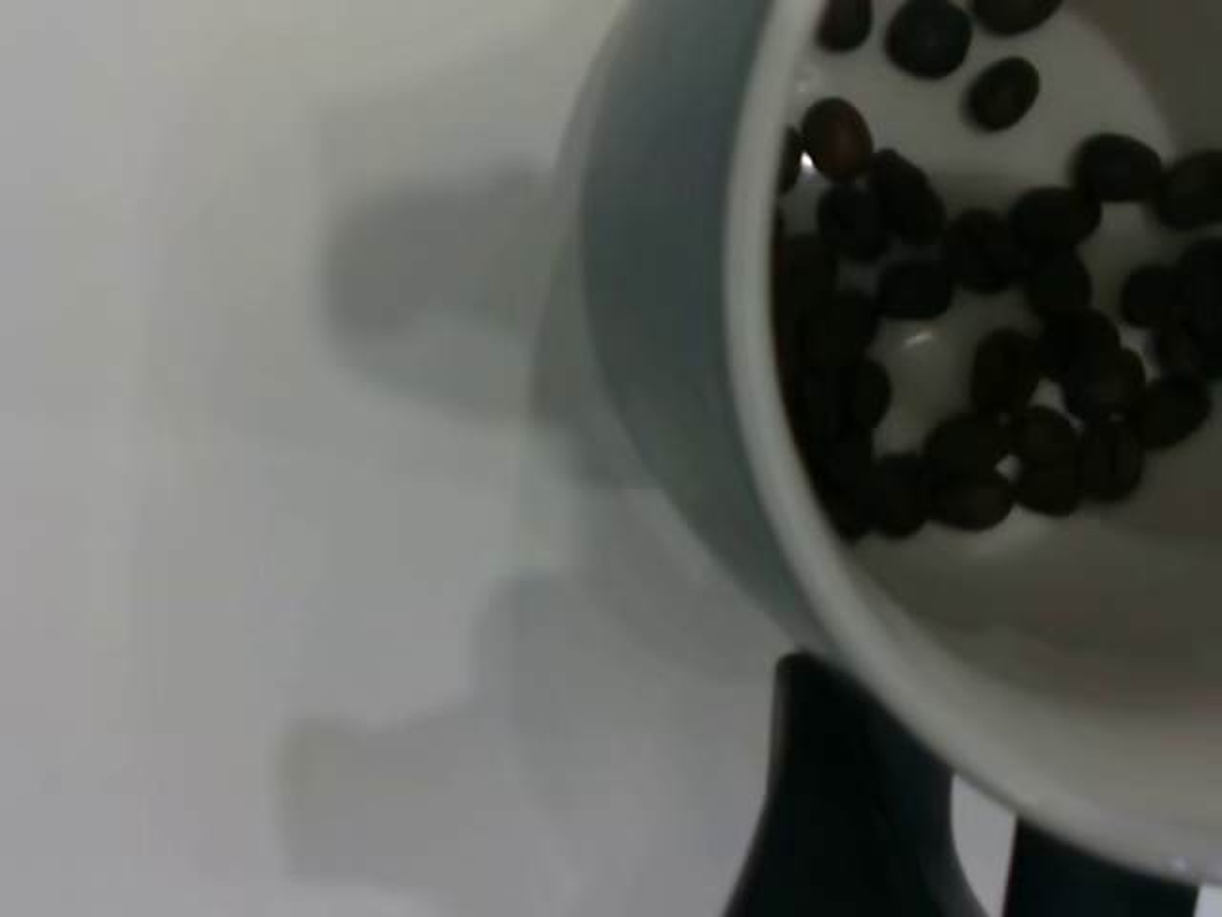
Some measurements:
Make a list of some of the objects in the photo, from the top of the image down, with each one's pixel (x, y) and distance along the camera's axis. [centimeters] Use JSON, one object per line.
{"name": "dark coffee bean", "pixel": [1007, 90], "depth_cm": 16.4}
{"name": "dark coffee bean", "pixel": [837, 138], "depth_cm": 16.4}
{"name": "dark coffee bean", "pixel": [1108, 167], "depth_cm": 16.6}
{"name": "dark coffee bean", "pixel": [915, 211], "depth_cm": 16.6}
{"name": "dark coffee bean", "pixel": [1058, 285], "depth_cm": 17.0}
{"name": "dark coffee bean", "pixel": [909, 291], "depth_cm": 16.9}
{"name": "dark coffee bean", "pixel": [1005, 371], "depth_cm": 17.3}
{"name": "dark coffee bean", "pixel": [1041, 436], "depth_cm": 17.3}

